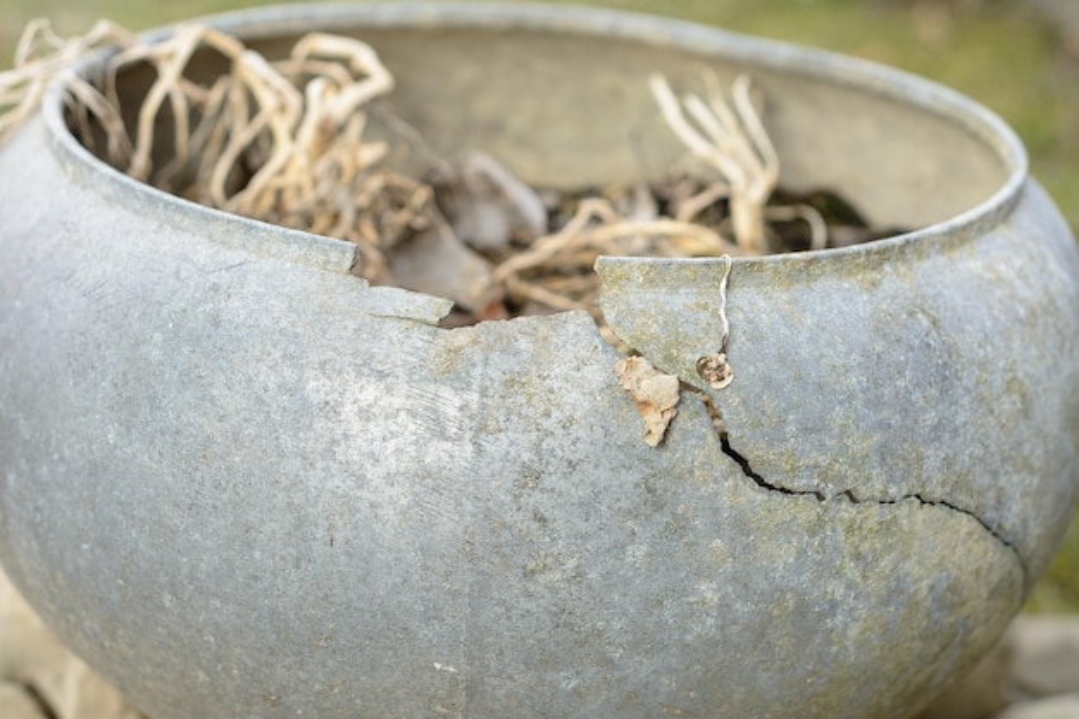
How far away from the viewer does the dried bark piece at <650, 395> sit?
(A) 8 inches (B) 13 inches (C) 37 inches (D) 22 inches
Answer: C
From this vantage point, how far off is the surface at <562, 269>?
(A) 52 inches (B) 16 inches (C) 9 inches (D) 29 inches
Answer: A
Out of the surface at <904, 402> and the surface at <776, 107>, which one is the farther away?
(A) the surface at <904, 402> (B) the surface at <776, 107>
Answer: B
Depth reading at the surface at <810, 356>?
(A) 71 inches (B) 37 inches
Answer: B
